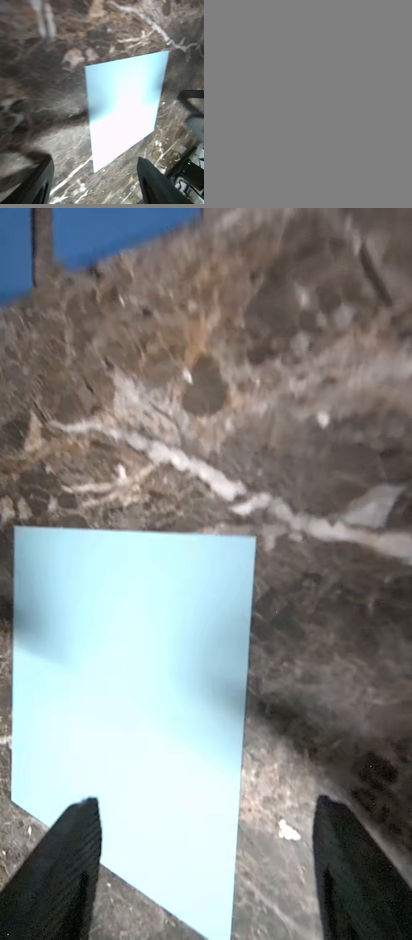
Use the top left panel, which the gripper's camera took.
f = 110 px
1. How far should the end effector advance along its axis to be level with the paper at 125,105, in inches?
1.9 inches along the approach axis.
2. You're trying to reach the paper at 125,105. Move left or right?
Looks like right.
